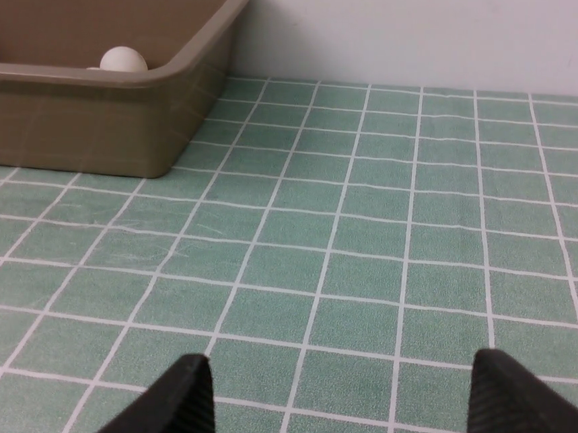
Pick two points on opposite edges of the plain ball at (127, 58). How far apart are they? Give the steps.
Actual size ≈ 3.5 cm
Endpoints: (102, 57), (144, 60)
Size in pixels = √((144 − 102)² + (60 − 57)²) = 42 px
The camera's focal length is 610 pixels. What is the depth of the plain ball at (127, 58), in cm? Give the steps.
Depth = focal length × actual size / size in pixels = 610 × 3.5 / 42 = 50.8 cm
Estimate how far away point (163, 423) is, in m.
0.087
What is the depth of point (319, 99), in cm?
55.4
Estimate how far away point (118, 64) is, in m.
0.525
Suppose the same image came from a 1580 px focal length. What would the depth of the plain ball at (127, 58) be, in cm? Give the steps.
Depth = focal length × actual size / size in pixels = 1580 × 3.5 / 42 = 131.7 cm
